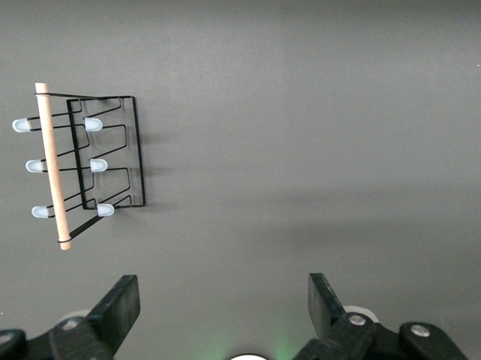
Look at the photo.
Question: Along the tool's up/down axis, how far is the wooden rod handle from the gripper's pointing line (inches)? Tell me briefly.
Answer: You need 6.7 inches up.

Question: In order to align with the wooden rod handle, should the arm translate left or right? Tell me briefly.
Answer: Hmm, left.

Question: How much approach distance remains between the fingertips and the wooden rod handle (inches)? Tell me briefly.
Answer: Still 9.3 inches.

